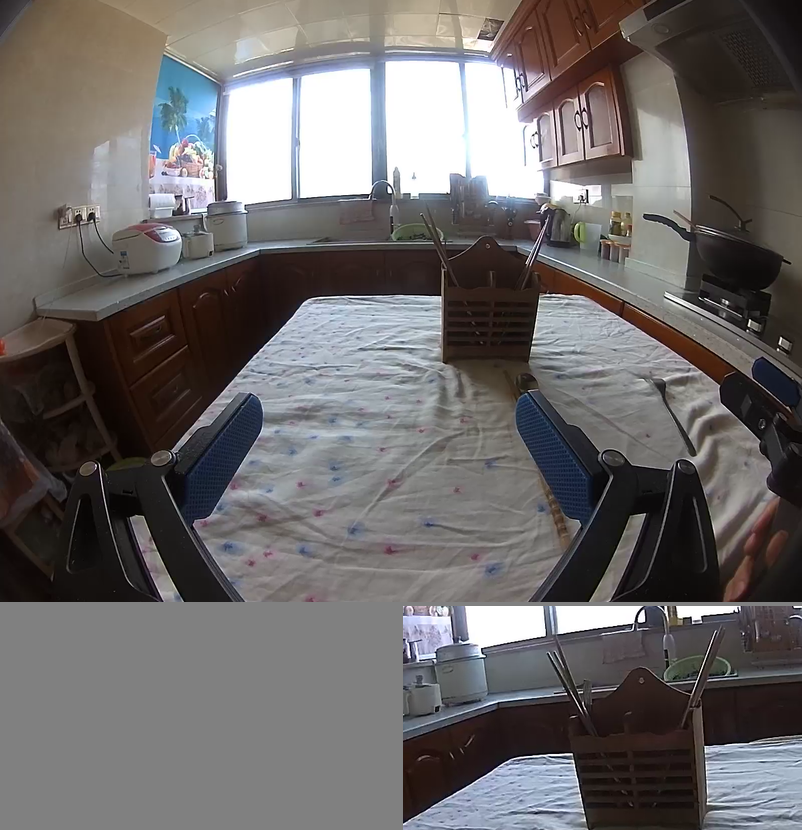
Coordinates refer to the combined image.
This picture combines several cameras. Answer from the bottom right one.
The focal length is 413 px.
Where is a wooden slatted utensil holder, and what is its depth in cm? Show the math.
Location: (642, 778)
Edges: (634, 669), (640, 826)
Size in the image = sqrt((640 - 634)^2 + (826 - 669)^2) = 157 px
True size: about 19.3 cm
Distance from the camera = focal length * true size / size in the image = 413 * 19.3 / 157 = 50.8 cm
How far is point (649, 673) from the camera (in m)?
0.512
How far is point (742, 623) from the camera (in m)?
1.922
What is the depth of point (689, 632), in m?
2.124
